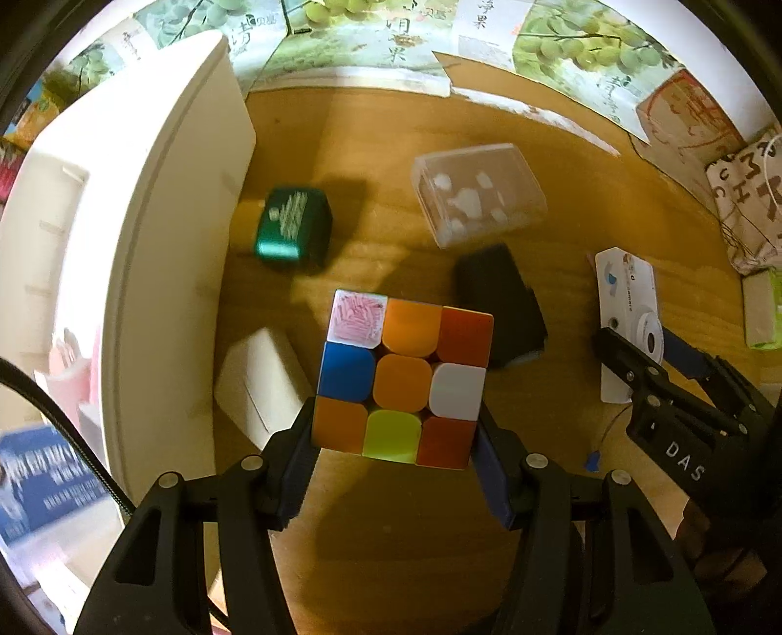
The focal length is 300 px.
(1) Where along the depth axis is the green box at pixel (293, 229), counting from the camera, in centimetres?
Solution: About 11.0cm from the camera.
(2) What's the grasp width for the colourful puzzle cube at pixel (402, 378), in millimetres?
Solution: Just about 51mm.
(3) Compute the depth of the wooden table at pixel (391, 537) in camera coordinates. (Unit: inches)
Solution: Roughly 5.4in.
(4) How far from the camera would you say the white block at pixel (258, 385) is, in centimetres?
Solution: Close to 11.7cm.
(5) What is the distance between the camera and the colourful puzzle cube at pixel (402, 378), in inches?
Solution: It's roughly 3.6in from the lens.
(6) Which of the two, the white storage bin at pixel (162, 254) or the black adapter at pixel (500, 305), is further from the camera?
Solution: That would be the black adapter.
